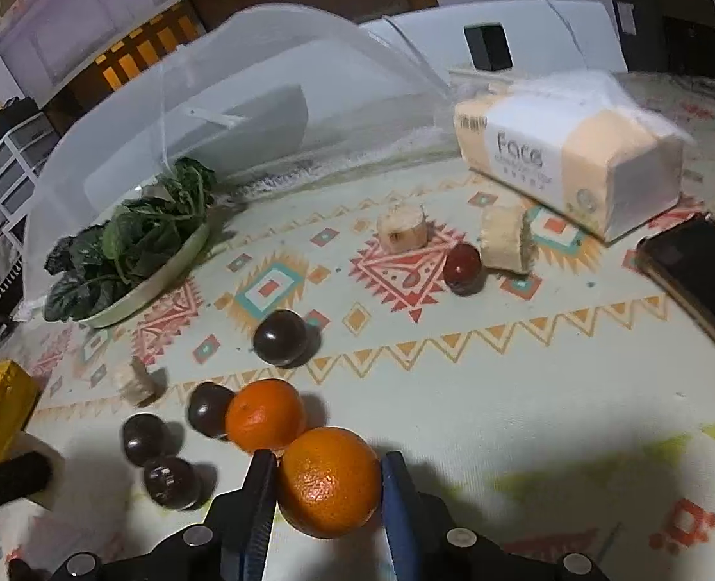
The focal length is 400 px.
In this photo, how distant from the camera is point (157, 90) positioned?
1.390ft

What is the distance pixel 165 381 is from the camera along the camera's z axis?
21.9 cm

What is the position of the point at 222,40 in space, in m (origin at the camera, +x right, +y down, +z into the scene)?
(-0.151, -0.314, 0.391)

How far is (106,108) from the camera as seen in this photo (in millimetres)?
433

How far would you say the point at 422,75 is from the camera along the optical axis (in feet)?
0.979

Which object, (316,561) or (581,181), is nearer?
(316,561)

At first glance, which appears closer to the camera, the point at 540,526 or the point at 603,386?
the point at 540,526

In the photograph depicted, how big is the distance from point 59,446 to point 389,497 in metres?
0.255

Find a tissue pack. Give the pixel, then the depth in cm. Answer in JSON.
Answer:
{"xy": [567, 154], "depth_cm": 17.9}

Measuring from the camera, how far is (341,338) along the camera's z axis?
19.8 centimetres

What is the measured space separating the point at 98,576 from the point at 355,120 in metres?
0.361

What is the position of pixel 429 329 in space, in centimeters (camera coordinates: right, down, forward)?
(3.4, 1.8, 18.4)

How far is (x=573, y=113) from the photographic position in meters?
0.186

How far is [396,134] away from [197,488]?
0.995 ft

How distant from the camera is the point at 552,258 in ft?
0.639

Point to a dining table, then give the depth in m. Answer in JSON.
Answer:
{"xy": [555, 404], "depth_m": 0.135}

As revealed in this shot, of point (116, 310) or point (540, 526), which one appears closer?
point (540, 526)

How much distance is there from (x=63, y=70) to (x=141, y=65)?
33.1cm

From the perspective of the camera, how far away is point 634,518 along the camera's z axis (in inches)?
3.58
